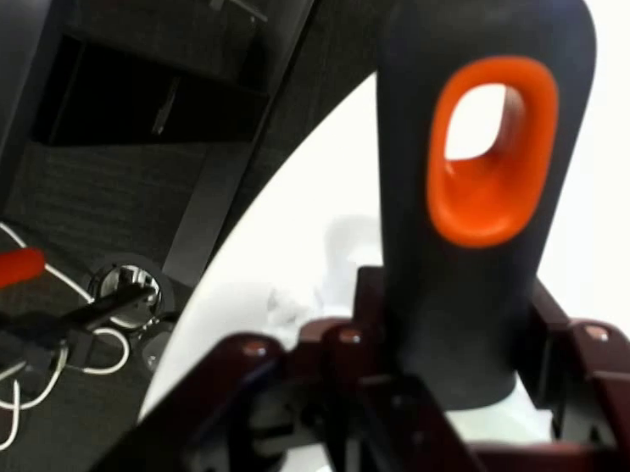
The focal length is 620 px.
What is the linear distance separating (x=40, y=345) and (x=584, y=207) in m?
0.281

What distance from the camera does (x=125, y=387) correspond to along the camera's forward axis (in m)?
1.214

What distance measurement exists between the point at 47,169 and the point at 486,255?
1.200 meters

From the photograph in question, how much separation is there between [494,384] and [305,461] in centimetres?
22.8

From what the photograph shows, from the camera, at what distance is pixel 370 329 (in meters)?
0.128

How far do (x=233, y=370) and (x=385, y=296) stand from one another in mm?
42

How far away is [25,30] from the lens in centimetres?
25.1

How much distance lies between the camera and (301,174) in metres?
0.323

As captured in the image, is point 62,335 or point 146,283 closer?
point 62,335

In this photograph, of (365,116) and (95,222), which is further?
(95,222)

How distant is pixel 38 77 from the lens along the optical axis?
260mm

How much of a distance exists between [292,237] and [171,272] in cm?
81.7

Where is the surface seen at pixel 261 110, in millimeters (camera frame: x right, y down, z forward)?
(-87, -206, 1023)

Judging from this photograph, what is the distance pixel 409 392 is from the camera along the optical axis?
9.9 cm

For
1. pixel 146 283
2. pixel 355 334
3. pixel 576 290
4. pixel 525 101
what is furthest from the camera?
pixel 146 283

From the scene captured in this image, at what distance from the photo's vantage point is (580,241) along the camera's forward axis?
0.308 metres

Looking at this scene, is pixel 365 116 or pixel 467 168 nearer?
pixel 467 168

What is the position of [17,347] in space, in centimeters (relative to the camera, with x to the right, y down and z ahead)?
(-14.8, 5.5, 31.3)

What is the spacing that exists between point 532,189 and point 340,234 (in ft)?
0.705

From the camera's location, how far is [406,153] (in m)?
0.109

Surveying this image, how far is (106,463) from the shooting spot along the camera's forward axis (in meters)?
0.090

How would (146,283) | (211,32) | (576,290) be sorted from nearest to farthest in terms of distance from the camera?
(576,290)
(211,32)
(146,283)

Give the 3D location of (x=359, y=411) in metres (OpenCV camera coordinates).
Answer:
(0.007, 0.028, 0.098)
